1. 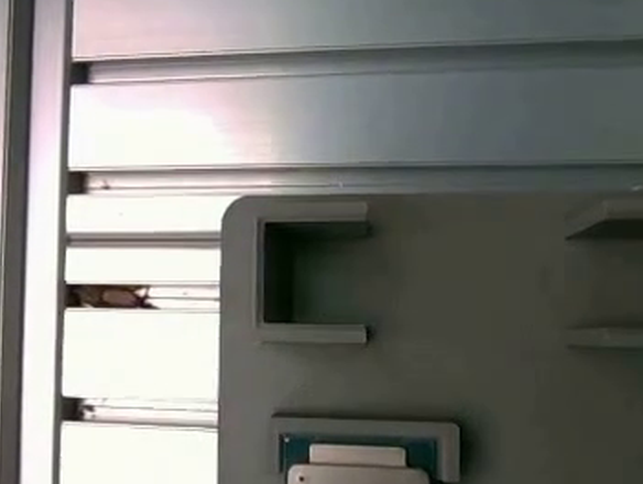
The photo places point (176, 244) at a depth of 24.9 centimeters.
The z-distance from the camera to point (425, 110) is 24.8 centimeters.
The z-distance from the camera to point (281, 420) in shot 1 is 22.5 centimeters.
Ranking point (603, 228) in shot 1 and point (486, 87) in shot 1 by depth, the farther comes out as point (486, 87) in shot 1.
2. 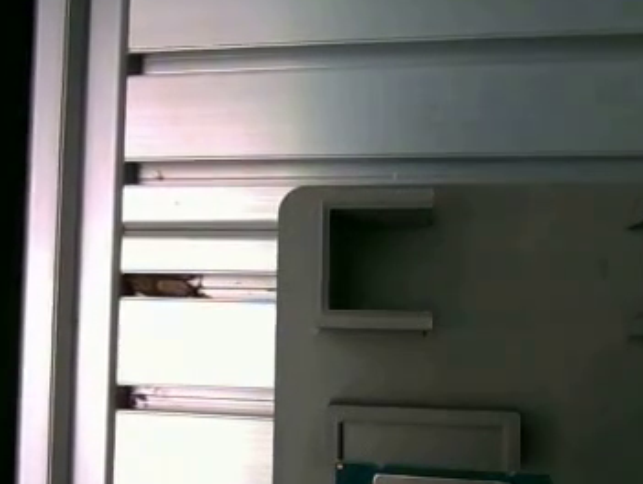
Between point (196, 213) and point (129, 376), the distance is 6.3 centimeters.
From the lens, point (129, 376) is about 25.1 centimeters away.
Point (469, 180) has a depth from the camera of 24.9 centimeters.
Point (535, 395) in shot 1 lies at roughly 22.7 centimeters from the camera.
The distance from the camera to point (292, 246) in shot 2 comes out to 24.1 centimeters.
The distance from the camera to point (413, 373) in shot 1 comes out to 23.0 centimeters.
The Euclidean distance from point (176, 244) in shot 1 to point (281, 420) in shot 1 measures 7.1 centimeters.
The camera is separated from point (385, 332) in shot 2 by 23.6 centimeters.
